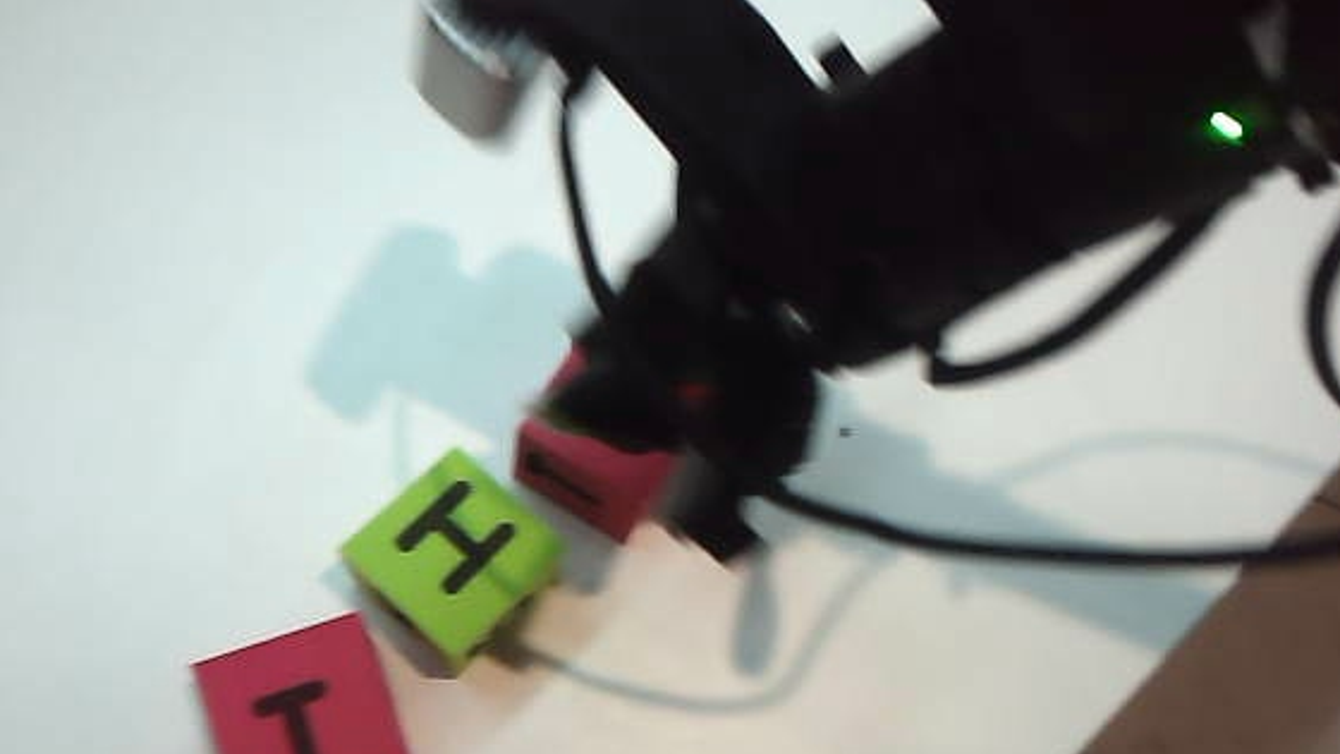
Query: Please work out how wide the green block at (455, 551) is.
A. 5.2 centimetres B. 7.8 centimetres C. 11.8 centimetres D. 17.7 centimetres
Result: A. 5.2 centimetres
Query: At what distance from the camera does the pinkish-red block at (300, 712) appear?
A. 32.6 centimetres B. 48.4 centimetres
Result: A. 32.6 centimetres
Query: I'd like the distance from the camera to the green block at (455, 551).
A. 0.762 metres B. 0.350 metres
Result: B. 0.350 metres
